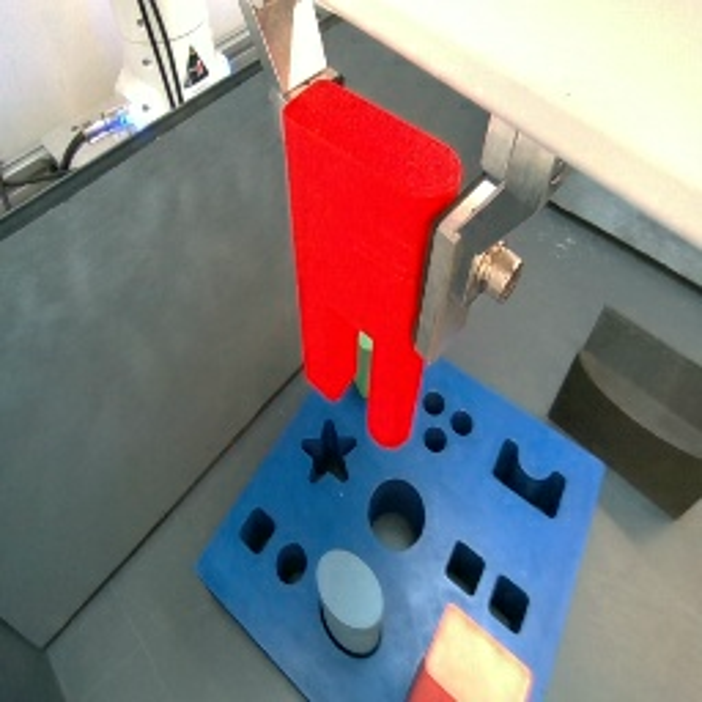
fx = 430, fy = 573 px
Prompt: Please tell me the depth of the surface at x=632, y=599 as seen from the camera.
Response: About 0.336 metres

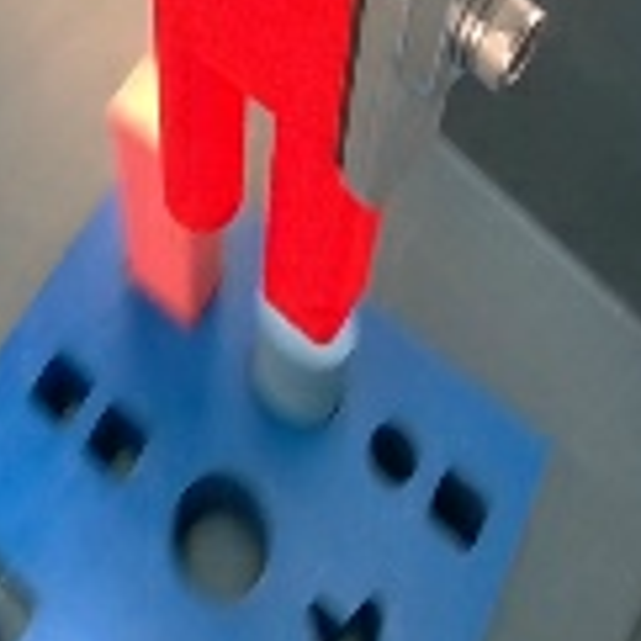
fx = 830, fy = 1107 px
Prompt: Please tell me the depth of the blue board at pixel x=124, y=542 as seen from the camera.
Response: About 0.357 metres

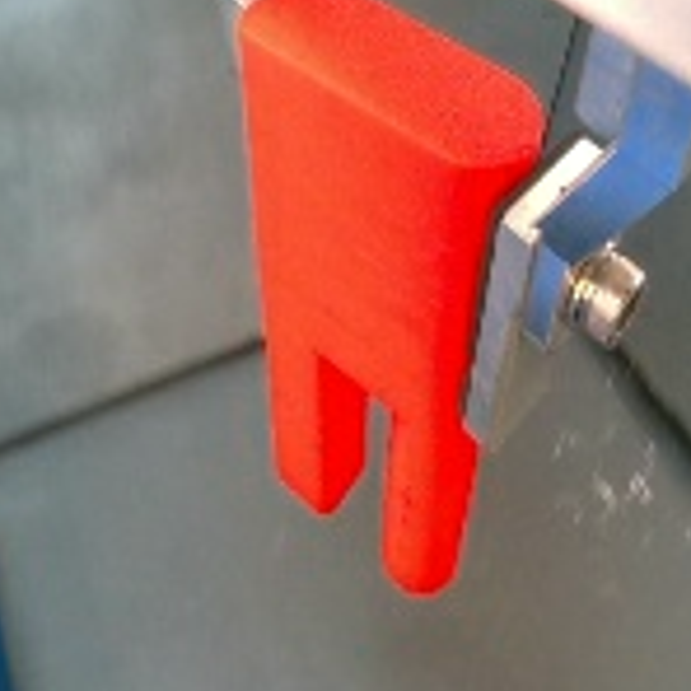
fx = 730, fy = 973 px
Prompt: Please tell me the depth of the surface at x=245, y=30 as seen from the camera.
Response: About 0.129 metres

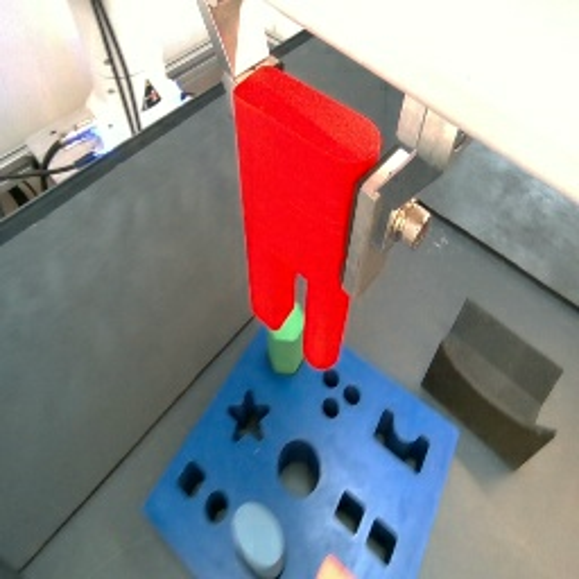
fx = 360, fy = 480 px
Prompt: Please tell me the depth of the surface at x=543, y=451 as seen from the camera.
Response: About 0.402 metres

